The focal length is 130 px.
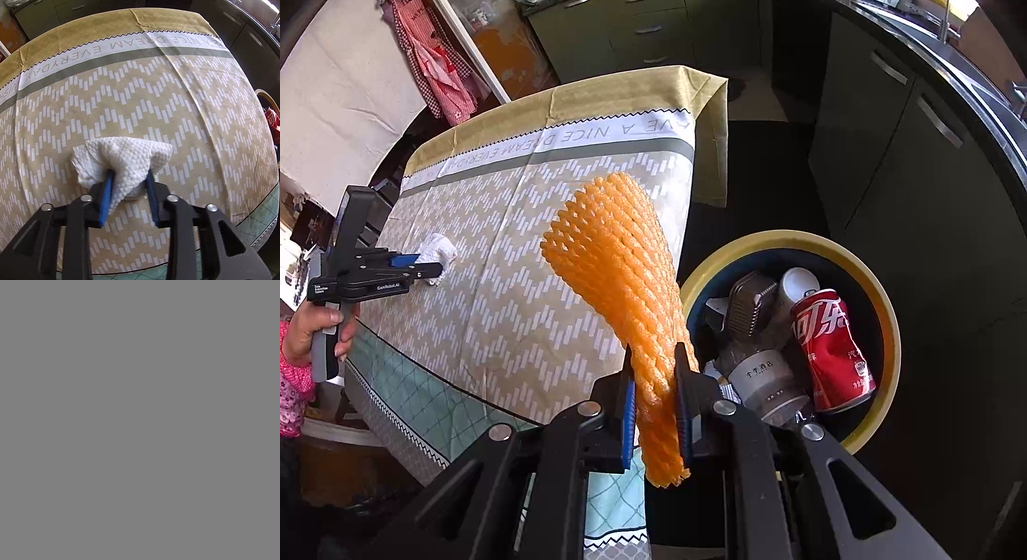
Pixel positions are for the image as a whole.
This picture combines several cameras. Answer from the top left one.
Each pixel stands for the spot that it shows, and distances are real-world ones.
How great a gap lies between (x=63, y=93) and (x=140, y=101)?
0.100 meters

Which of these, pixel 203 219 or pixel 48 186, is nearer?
pixel 203 219

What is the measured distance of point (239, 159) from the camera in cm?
14.3

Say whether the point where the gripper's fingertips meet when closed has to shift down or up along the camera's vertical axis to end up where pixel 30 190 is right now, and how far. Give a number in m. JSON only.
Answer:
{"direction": "down", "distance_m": 0.027}

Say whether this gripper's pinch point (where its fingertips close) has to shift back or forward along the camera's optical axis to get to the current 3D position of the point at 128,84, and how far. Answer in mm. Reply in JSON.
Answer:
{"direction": "forward", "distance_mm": 23}

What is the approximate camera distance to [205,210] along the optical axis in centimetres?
6.6

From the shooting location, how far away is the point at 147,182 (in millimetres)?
99

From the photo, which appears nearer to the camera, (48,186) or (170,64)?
(48,186)

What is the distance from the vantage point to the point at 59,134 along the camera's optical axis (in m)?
0.132

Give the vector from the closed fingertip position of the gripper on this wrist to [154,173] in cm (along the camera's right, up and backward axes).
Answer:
(2.5, 0.3, 0.3)

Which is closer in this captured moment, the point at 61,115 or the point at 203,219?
the point at 203,219

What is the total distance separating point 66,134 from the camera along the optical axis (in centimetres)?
13.3

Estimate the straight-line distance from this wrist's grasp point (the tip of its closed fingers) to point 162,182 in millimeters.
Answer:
35

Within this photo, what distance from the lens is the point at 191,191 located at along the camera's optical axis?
5.12 inches

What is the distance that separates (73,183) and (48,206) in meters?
0.066

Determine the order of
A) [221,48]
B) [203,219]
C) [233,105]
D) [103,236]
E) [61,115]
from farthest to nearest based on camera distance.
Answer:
[221,48], [233,105], [61,115], [103,236], [203,219]

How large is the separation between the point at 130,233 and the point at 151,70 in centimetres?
19.9

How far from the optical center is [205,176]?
135mm

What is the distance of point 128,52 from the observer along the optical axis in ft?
0.545

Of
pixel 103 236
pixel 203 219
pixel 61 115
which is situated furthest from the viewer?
pixel 61 115

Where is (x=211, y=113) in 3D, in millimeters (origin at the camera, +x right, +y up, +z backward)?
(93, 34, -153)

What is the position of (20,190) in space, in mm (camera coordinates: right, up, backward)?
(-155, -67, -111)

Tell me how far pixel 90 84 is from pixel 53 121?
0.066 metres

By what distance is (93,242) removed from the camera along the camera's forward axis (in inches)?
4.27

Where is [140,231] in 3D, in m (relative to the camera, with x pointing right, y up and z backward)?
(0.002, -0.097, -0.117)

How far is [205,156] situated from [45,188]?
189 mm

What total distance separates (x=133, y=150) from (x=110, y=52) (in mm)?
155
